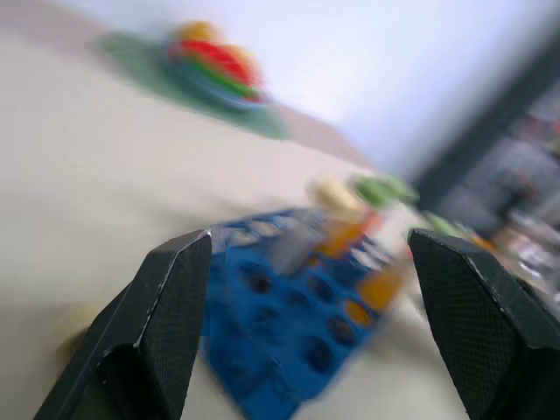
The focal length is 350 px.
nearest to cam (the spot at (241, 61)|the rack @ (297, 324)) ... the rack @ (297, 324)
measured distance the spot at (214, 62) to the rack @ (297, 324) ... 44.8 cm
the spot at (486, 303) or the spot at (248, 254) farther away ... the spot at (248, 254)
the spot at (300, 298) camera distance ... 25.6 cm
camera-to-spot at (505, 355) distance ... 6.2 cm
